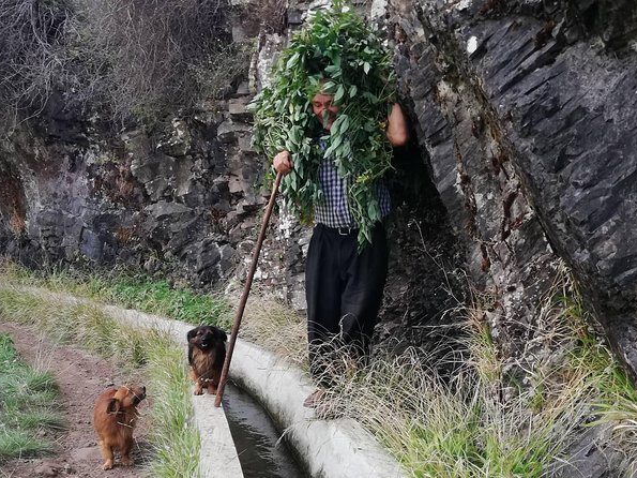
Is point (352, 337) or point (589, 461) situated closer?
point (589, 461)

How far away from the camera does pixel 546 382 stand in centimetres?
324

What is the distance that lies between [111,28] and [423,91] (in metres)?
7.10

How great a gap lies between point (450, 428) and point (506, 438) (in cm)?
32

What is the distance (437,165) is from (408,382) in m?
1.31

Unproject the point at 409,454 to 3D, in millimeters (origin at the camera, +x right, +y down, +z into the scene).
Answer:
(431, 1022, 3218)

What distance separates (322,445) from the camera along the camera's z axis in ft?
12.9

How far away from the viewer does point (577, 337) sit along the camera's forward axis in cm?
326

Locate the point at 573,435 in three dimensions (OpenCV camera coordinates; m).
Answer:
(1.11, 0.85, 2.94)

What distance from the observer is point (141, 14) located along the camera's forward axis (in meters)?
9.57

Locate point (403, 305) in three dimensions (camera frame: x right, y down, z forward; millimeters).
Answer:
(659, 521, 5292)

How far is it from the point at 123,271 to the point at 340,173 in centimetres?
745

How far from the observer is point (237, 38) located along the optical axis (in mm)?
8875

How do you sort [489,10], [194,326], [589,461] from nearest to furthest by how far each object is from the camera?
[589,461]
[489,10]
[194,326]

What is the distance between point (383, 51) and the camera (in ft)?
14.8

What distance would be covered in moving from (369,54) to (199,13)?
5.82 meters

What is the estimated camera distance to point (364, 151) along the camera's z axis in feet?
13.7

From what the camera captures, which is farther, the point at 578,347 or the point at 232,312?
the point at 232,312

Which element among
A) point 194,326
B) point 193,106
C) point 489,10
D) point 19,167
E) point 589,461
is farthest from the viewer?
point 19,167

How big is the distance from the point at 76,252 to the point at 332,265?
828 cm

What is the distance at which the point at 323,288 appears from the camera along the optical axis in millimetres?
4406

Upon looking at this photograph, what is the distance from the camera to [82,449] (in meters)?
4.82

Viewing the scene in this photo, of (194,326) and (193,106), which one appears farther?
(193,106)
